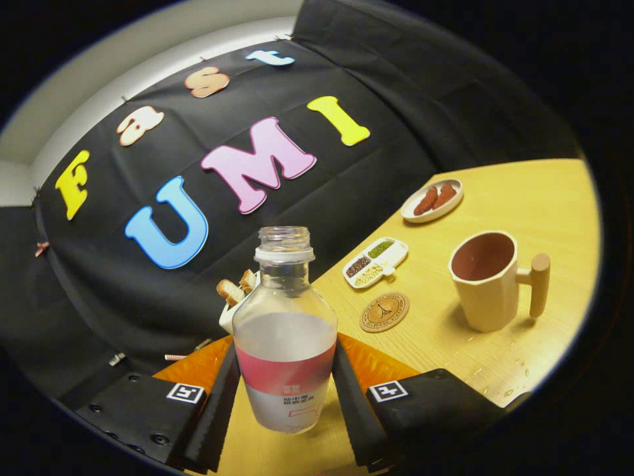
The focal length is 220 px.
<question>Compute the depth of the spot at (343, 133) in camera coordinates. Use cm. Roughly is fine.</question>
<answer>approximately 78 centimeters</answer>
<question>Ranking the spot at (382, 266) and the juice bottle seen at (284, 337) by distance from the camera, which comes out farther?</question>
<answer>the spot at (382, 266)</answer>
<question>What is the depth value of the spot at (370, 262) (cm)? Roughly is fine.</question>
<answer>approximately 49 centimeters</answer>
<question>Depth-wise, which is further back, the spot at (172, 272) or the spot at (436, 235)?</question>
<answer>the spot at (172, 272)</answer>
